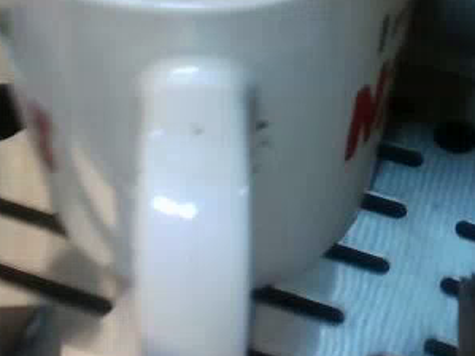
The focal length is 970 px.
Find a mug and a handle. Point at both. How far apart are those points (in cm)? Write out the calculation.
Mug: pixel (204, 126), depth: about 14.0 cm
Handle: pixel (193, 213), depth: about 13.4 cm
Offset in the image plane: about 1.2 cm
Depth offset = 14.0 - 13.4 = 0.6 cm
Straight-line distance = sqrt(offset in the image plane^2 + depth offset^2) = sqrt(1.2^2 + 0.6^2) = 1.3 cm
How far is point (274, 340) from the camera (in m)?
0.210
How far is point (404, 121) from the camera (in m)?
0.245
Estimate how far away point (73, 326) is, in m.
0.211
